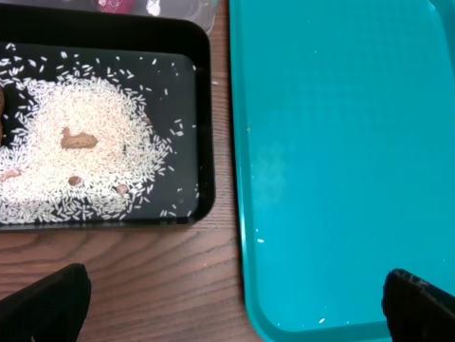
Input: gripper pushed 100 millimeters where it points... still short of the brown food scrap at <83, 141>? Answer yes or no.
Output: yes
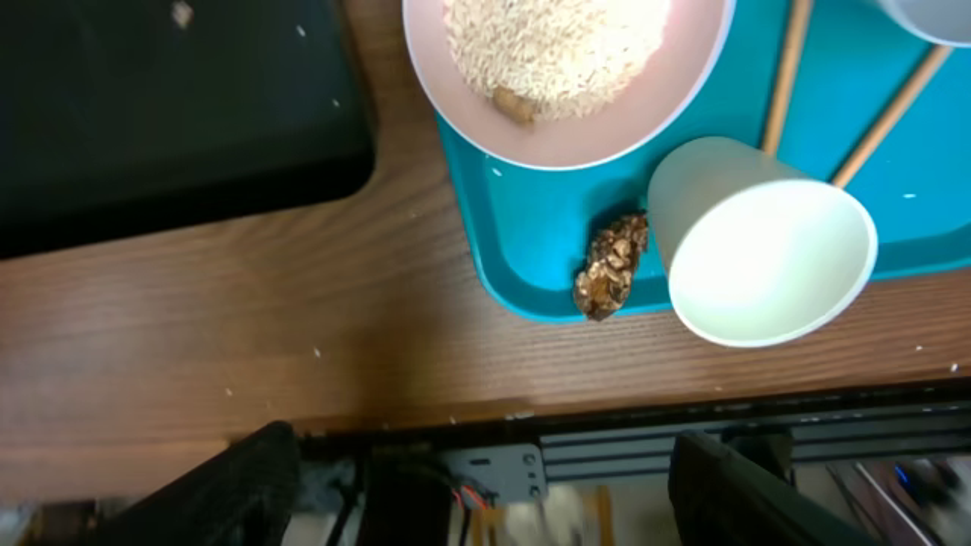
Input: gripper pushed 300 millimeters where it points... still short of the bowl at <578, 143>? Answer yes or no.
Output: no
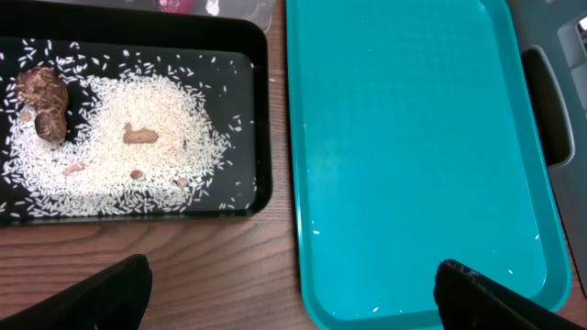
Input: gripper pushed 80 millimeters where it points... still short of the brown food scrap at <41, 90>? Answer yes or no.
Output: yes
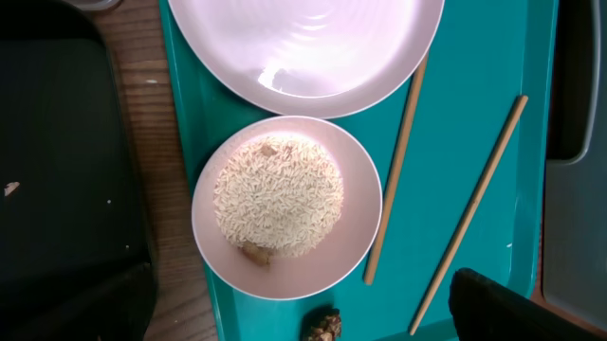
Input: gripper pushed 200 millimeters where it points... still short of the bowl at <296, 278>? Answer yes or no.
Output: no
